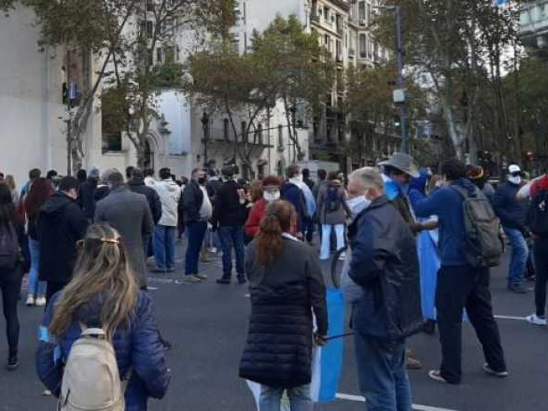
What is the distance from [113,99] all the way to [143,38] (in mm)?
4130

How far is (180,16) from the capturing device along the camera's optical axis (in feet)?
101

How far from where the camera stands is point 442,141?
6457 centimetres

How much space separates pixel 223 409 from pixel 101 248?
2.65 meters

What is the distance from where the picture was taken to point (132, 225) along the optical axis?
738 centimetres

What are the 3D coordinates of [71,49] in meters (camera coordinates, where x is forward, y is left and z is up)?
(32.74, 9.57, 7.36)

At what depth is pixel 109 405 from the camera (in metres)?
3.08

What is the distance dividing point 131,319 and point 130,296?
0.12 meters

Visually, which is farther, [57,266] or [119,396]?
[57,266]

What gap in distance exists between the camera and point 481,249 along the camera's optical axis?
6172mm

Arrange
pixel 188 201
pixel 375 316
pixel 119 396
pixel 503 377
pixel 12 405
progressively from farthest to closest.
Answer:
pixel 188 201
pixel 503 377
pixel 12 405
pixel 375 316
pixel 119 396

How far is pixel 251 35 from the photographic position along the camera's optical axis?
60713mm

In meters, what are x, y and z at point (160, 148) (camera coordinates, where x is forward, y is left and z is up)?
(43.65, 7.09, 3.58)

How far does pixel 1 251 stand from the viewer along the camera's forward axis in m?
6.27

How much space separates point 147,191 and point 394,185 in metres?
5.76

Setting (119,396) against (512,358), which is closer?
(119,396)

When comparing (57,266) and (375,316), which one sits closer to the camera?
(375,316)

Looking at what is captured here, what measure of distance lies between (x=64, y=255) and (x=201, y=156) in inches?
1653

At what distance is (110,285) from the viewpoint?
321 cm

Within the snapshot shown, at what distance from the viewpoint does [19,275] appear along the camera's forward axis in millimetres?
6497

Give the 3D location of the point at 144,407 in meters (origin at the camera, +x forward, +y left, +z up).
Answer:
(3.57, 0.66, -1.03)

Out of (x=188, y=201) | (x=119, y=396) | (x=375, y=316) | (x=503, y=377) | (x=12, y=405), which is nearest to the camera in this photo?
(x=119, y=396)

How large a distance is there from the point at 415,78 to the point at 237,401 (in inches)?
1578
